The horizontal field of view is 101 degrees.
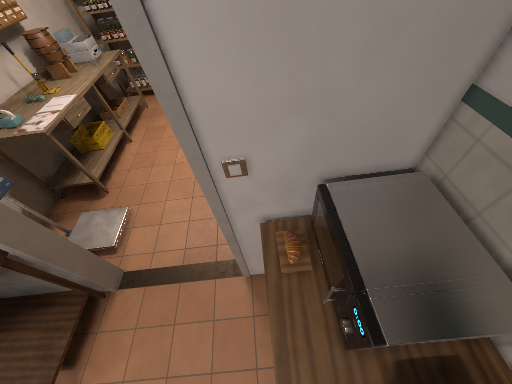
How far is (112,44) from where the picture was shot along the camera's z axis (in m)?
3.61

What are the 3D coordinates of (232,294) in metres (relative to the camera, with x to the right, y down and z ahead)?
(-0.186, 0.812, 1.667)

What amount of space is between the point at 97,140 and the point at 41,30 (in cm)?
118.2

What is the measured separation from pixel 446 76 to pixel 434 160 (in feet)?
0.96

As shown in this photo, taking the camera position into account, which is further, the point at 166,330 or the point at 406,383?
the point at 166,330

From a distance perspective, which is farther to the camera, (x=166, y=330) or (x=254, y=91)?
(x=166, y=330)

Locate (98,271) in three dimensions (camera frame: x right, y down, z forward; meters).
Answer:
(-1.201, 0.606, 1.604)

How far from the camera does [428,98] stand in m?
0.61

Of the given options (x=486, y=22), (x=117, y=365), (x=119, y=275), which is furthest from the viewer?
(x=119, y=275)

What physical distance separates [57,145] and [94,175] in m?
0.51

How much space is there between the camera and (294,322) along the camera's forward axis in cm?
76.4

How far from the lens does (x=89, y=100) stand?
126.21 inches

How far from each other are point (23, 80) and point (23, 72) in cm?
9.5

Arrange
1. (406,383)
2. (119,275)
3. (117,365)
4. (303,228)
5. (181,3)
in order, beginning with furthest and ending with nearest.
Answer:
(119,275) > (117,365) > (303,228) > (406,383) > (181,3)

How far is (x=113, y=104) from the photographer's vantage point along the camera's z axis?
3305mm

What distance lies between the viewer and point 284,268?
0.88 m

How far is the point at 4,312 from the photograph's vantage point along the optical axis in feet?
5.07

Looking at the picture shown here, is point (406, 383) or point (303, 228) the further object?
point (303, 228)

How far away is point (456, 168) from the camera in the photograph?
0.67 metres

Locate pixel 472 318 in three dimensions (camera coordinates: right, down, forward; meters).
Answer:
(0.502, 0.293, 0.488)

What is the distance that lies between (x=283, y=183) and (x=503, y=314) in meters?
0.67

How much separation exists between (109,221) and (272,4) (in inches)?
94.17

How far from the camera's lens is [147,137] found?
313.9cm
